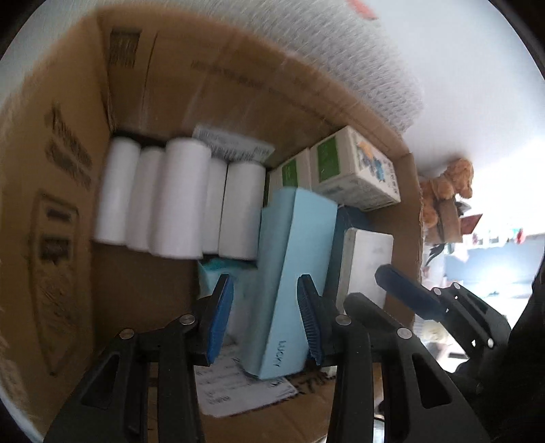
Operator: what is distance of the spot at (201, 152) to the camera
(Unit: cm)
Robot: 18.0 cm from the camera.
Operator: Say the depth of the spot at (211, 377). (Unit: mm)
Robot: Its depth is about 156 mm.
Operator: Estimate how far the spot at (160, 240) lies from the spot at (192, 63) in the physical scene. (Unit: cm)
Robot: My estimate is 14.2 cm.
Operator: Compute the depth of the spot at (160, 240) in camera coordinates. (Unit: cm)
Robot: Roughly 16.7 cm.
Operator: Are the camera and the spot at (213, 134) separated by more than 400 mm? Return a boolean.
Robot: false
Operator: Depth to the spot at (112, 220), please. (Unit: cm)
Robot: 15.9 cm.
